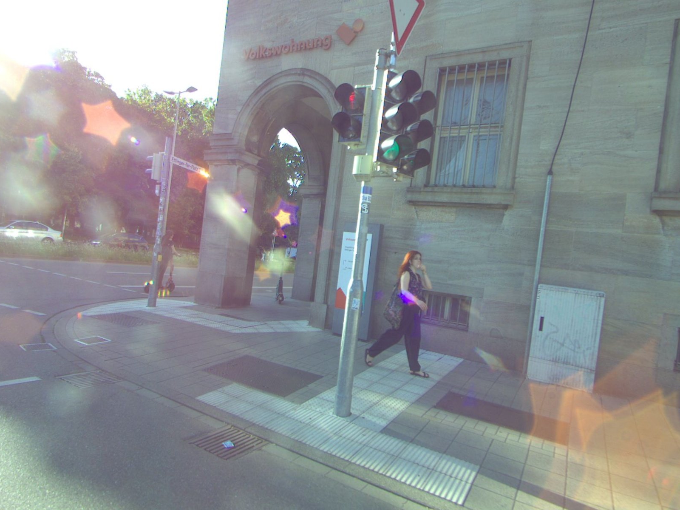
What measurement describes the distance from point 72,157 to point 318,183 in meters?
27.3

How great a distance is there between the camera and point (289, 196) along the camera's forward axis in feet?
222

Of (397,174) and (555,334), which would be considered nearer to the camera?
(397,174)

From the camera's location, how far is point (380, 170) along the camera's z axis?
3883 millimetres

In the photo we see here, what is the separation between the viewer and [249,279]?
33.6 ft

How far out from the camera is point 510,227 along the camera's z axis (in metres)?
6.45

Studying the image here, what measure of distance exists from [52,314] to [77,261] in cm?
1081

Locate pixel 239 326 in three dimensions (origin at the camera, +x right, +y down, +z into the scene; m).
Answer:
(-1.82, 1.25, 7.52)

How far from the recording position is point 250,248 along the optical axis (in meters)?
9.98

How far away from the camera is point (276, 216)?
189 ft

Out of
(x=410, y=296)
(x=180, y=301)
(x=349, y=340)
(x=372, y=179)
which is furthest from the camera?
(x=180, y=301)

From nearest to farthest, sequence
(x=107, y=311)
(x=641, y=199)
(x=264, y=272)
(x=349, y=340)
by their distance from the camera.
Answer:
(x=641, y=199)
(x=349, y=340)
(x=107, y=311)
(x=264, y=272)

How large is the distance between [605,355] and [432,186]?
343 cm

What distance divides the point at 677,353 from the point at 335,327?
4763mm

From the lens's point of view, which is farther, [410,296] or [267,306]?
[267,306]

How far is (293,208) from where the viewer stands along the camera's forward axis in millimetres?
65959

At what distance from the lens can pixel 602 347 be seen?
568 centimetres

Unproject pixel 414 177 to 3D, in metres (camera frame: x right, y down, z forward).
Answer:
(0.74, -0.74, 4.23)

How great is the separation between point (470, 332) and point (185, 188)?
1629 inches

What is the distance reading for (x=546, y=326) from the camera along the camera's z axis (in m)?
5.83

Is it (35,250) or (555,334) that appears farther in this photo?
(35,250)

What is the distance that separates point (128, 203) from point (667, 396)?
134 feet

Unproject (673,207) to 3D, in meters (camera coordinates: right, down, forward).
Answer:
(4.19, -0.57, 5.44)
